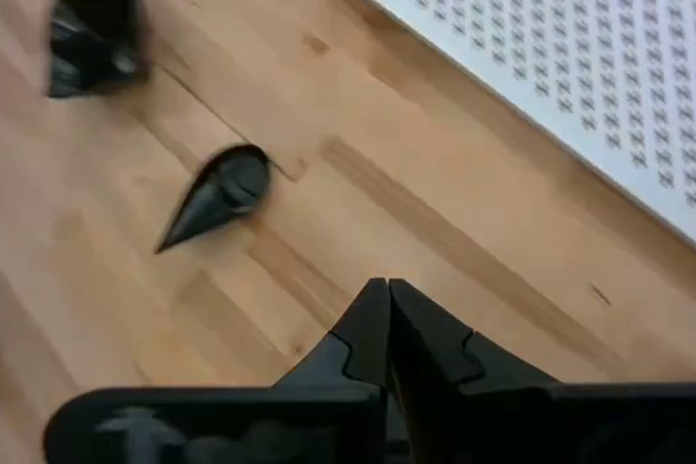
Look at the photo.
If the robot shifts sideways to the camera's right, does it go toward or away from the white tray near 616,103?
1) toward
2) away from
1) toward
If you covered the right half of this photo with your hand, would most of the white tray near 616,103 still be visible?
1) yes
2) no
2) no
